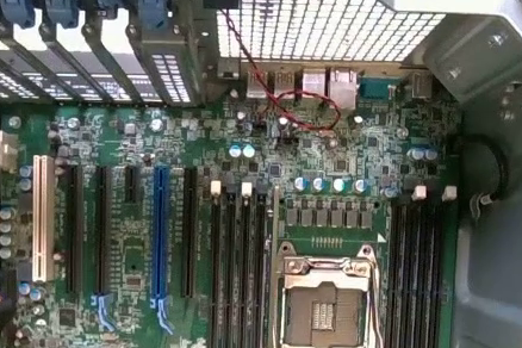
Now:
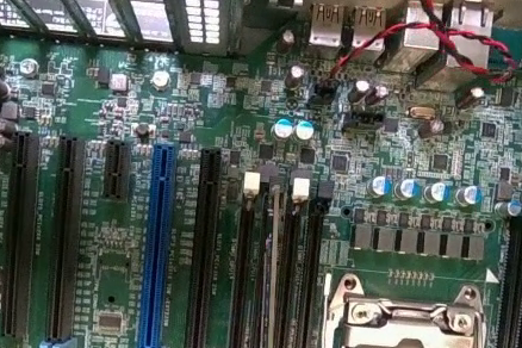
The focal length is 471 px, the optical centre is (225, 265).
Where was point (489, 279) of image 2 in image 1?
[379, 240]
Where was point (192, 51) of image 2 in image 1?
[175, 105]
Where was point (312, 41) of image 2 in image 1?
[248, 95]
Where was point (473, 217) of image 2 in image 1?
[366, 200]
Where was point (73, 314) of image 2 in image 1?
[110, 277]
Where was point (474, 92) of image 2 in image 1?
[356, 119]
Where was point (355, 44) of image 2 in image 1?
[276, 95]
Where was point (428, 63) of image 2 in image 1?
[323, 104]
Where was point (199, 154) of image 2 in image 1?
[183, 170]
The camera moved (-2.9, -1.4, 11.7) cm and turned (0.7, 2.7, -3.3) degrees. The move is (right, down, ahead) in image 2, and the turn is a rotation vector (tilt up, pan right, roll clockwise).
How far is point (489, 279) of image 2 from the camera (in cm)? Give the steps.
In image 1: (379, 240)
Lens distortion: small
Without the rotation = (379, 240) rotated by (-0.7, -2.7, 3.3) degrees = (356, 254)
Disparity in x = 356 - 489 = -133 px
Pixels from centre = 356 - 225 = 131 px
Depth = (focal length * move right - pixels from centre * move ahead) / disparity = (471 * (-2.9) - 131 * 11.7) / (-133) = (-1365.9 - 1532.7) / (-133) = -2898.6 / (-133) = 21.8 cm
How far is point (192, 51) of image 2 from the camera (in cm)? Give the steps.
In image 1: (175, 105)
Lens distortion: small
Without the rotation = (175, 105) rotated by (-0.7, -2.7, 3.3) degrees = (162, 107)
Disparity in y = 107 - 51 = 56 px
Pixels from centre = 107 - 265 = -158 px
Depth = (focal length * move down - pixels from centre * move ahead) / disparity = (471 * (-1.4) - (-158) * 11.7) / 56 = (-659.4 - (-1848.6)) / 56 = 1189.2 / 56 = 21.2 cm
